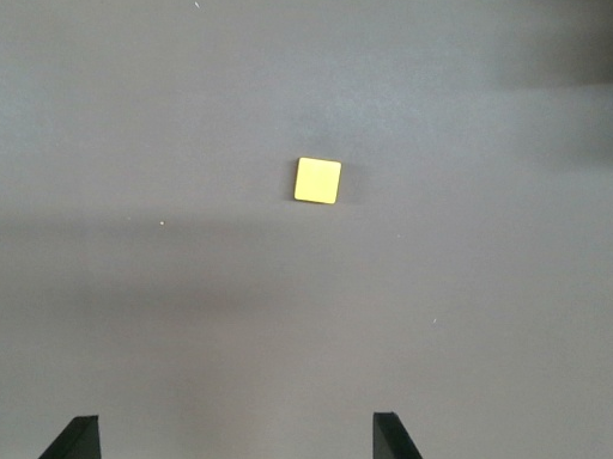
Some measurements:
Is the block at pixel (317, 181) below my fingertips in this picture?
no
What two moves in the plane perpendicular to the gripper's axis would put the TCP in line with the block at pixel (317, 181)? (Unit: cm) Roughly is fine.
right by 8, up by 10
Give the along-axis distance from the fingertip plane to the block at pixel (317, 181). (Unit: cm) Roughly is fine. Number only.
41
